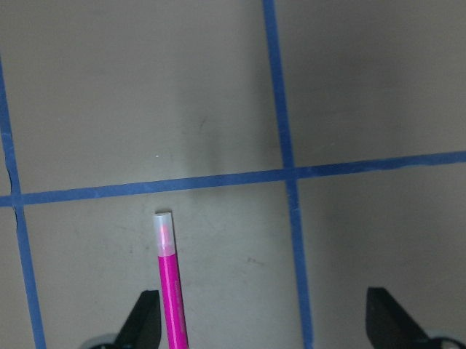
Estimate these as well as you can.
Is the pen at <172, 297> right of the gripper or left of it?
left
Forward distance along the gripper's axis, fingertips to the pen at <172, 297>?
0.118 m
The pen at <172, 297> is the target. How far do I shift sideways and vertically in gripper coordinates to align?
0.066 m to the left and 0.059 m down
